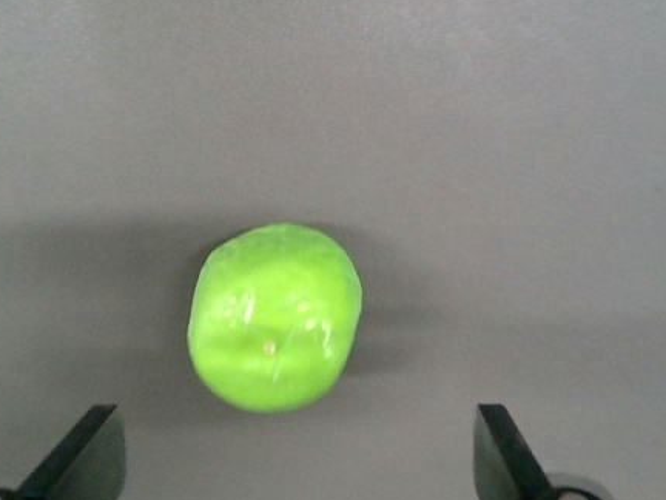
(1) Does the small round bright green apple fit in 5 inches of space side to side?
Solution: Yes.
(2) Depth estimate for the small round bright green apple, please. (in inches)
Solution: 8.6 inches.
